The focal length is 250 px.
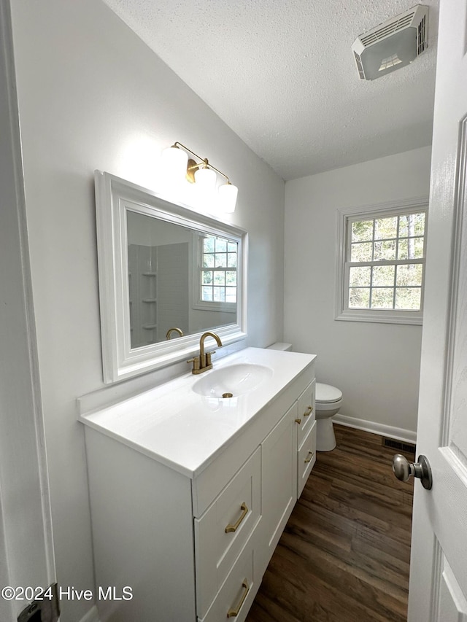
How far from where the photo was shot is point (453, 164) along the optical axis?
19.1 inches

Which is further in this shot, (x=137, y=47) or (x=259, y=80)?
(x=259, y=80)

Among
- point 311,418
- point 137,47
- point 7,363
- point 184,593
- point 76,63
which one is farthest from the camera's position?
point 311,418

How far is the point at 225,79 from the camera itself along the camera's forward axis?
53.4 inches

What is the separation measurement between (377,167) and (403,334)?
4.73ft

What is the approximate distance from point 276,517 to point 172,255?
1400mm

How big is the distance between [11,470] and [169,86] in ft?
5.30

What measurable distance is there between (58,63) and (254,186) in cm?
144

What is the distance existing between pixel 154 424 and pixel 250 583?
762 millimetres

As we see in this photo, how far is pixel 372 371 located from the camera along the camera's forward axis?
229 cm

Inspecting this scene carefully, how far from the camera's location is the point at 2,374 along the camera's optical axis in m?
0.30

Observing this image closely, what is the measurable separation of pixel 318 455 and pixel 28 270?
2.31 metres

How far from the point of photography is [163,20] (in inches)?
41.2

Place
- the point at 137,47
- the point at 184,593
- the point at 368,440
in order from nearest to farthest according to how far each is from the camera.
1. the point at 184,593
2. the point at 137,47
3. the point at 368,440

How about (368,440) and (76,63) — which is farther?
(368,440)

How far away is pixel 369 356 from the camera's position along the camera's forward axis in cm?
230

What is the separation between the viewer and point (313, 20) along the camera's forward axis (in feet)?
3.52

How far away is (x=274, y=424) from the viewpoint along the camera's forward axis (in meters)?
1.16

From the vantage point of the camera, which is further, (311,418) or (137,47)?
(311,418)

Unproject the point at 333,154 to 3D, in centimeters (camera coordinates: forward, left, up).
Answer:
(210, -82, 130)

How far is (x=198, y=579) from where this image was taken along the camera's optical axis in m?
0.70

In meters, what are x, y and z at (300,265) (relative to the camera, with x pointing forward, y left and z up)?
(2.57, -0.69, 0.47)

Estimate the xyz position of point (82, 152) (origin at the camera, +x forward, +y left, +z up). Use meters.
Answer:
(0.91, 0.54, 0.57)
